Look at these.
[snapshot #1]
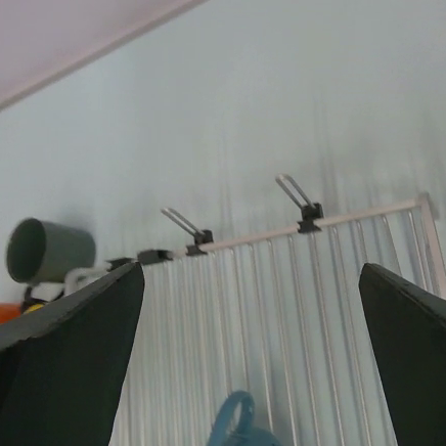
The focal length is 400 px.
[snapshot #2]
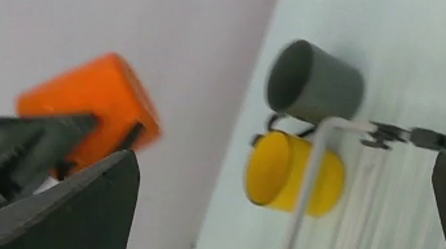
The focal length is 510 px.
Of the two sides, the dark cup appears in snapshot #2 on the right.
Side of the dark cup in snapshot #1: left.
